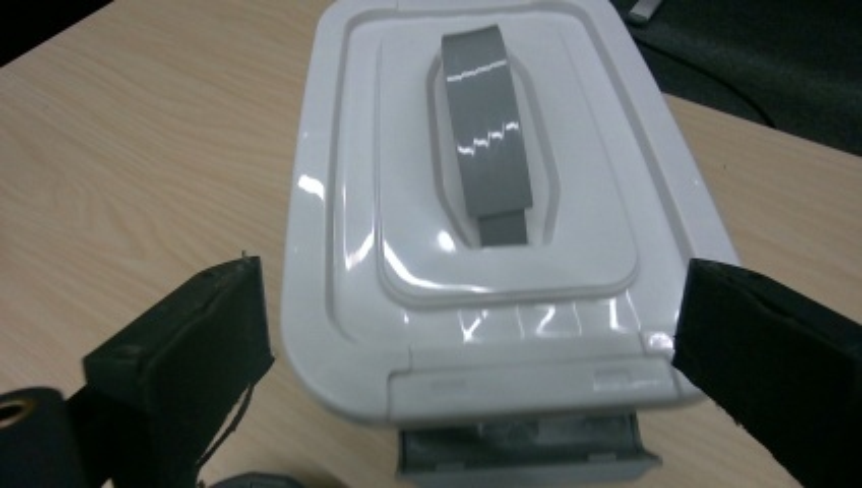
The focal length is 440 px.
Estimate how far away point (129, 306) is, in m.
0.303
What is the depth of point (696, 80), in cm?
131.3
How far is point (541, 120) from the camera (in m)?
0.204
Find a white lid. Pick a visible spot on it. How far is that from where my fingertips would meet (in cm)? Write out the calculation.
Where the fingertips would meet: at (464, 277), depth: about 11.2 cm
White lid: at (444, 330), depth: about 15.3 cm
Forward = object depth - fingertip depth = 15.3 - 11.2 = 4.1 cm
Right of the fingertips: about -0.4 cm
Down from the fingertips: about 2.1 cm
Distance = sqrt(forward^2 + right^2 + down^2) = sqrt(4.1^2 + (-0.4)^2 + 2.1^2) = 4.6 cm
